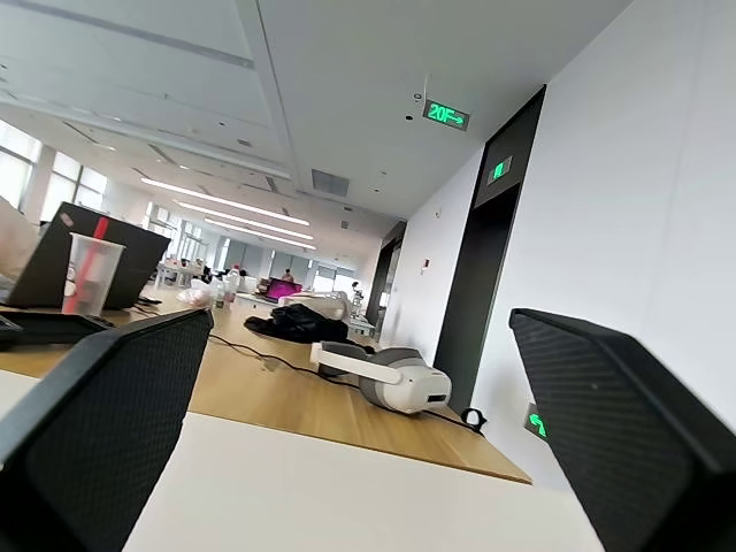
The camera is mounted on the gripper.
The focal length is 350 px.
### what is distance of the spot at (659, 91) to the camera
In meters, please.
Close to 1.297 meters.

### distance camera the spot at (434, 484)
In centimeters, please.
It's roughly 37.3 centimeters from the lens.

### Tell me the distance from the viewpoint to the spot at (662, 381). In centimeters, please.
The depth is 5.7 centimeters.

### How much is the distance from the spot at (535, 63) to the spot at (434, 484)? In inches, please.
Best guess: 96.6 inches.

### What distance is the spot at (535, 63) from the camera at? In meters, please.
Roughly 2.030 meters.

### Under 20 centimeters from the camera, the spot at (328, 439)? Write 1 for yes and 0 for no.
0

